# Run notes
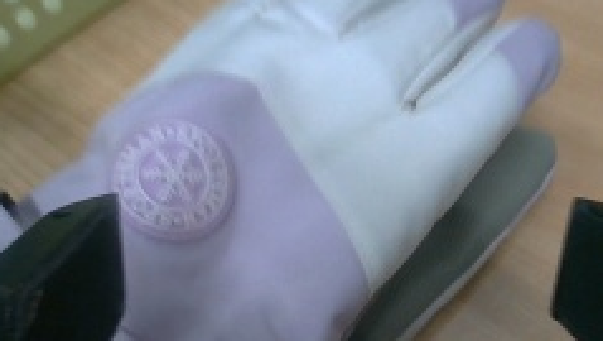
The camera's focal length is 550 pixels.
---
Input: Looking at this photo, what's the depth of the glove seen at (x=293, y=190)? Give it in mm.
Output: 125
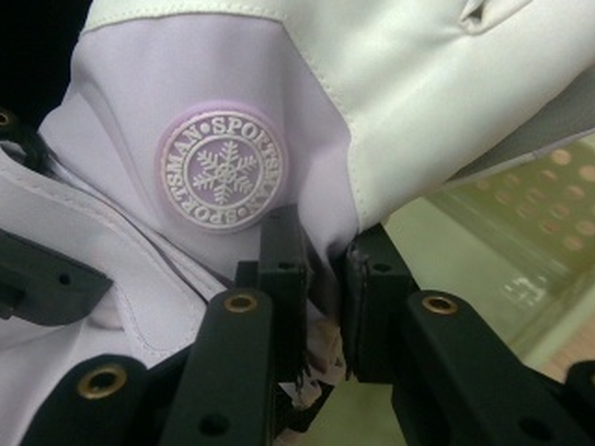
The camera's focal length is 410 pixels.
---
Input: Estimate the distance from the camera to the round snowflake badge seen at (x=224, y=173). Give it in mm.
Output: 86
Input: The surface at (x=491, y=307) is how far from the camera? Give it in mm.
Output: 242
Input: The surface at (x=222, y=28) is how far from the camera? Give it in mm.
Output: 80
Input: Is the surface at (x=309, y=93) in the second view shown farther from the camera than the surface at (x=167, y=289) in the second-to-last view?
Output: no
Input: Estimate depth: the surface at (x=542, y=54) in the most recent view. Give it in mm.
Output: 78
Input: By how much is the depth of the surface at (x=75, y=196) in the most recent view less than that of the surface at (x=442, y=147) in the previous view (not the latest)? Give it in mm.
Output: 48
